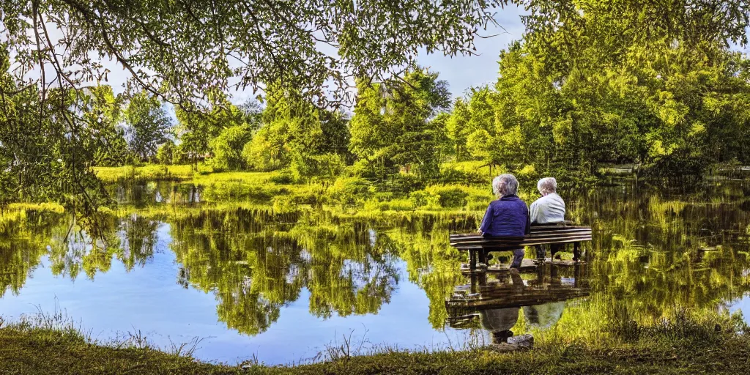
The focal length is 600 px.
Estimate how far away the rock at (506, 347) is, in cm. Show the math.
Endpoints: (487, 347), (521, 347)
Physical span ≈ 26.1 cm
Span in the image = 521 - 487 = 34 px
Distance from the camera = focal length * physical span / span in the image = 600 * 26.1 / 34 = 460.6 cm
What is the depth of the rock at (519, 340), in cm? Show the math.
Endpoints: (507, 339), (534, 342)
Physical span ≈ 20.9 cm
Span in the image = sqrt((534 - 507)^2 + (342 - 339)^2) = 27 px
Distance from the camera = focal length * physical span / span in the image = 600 * 20.9 / 27 = 464.4 cm
